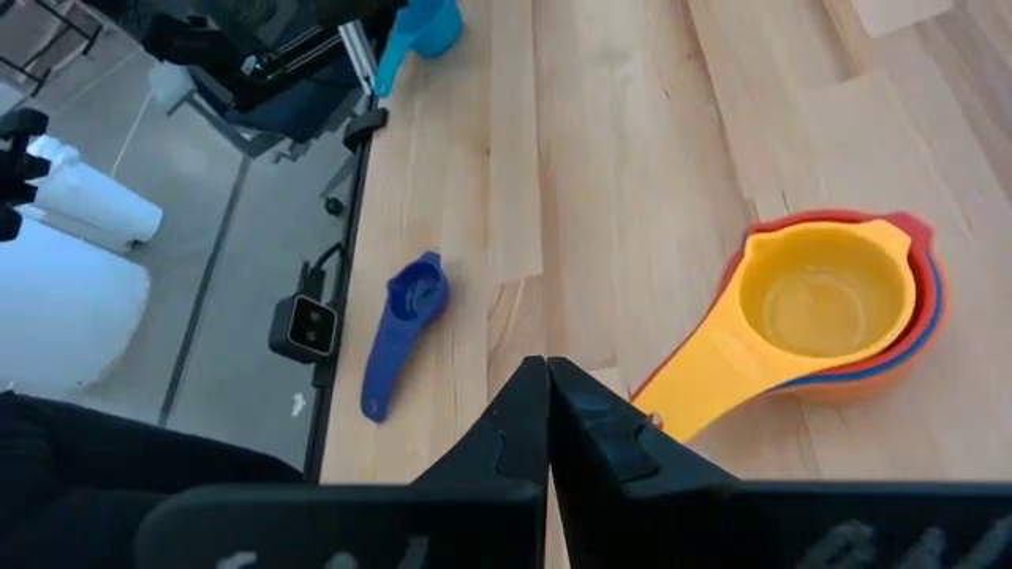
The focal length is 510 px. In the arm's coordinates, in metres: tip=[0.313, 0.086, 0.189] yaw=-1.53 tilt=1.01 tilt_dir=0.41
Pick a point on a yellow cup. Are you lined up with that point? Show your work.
Yellow cup: at (813, 307)
Going straight down, the gripper lands at: (717, 501)
Offset right in the image ≈ 0.065 m
Offset up in the image ≈ 0.072 m
Image right, in the arm's axes = (cos(yaw), sin(yaw)) = (cos(-1.53), sin(-1.53)) = (0.041, -0.999)
Image up, in the arm's axes = (-sin(yaw), cos(yaw)) = (0.999, 0.041)
Move = offset right * image right + offset up * image up = 0.065 * (0.041, -0.999) + 0.072 * (0.999, 0.041) = (0.075, -0.062) m
New position = tip + move = (0.313, 0.086) + (0.075, -0.062) = (0.388, 0.024) m
Distance to move = sqrt(0.075^2 + (-0.062)^2) = 0.097 m
Lined up (within 0.02 m)? 0.097 >= 0.02, so no
